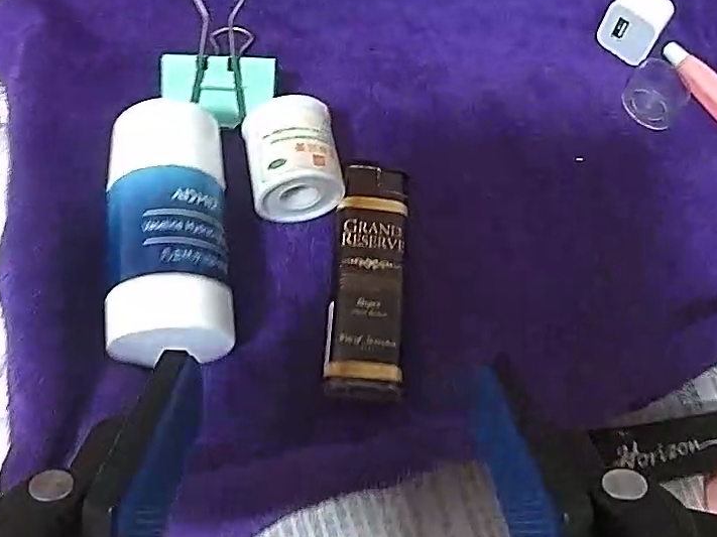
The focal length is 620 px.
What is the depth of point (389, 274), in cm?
18.8
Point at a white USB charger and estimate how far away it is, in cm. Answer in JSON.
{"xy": [633, 21], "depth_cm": 24.9}
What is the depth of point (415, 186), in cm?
21.7
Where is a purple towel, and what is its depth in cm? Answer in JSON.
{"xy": [448, 111], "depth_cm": 23.8}
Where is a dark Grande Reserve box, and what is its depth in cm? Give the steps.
Pixel: (368, 283)
Edges: (333, 279), (403, 285)
Apparent size = sqrt((403 - 333)^2 + (285 - 279)^2) = 70 px
Actual size ≈ 2.1 cm
Depth = focal length * actual size / apparent size = 620 * 2.1 / 70 = 18.6 cm
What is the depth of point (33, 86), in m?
0.192
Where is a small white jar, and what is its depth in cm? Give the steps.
Pixel: (291, 157)
Edges: (282, 97), (304, 222)
Apparent size = sqrt((304 - 282)^2 + (222 - 97)^2) = 127 px
Actual size ≈ 4.1 cm
Depth = focal length * actual size / apparent size = 620 * 4.1 / 127 = 20.0 cm
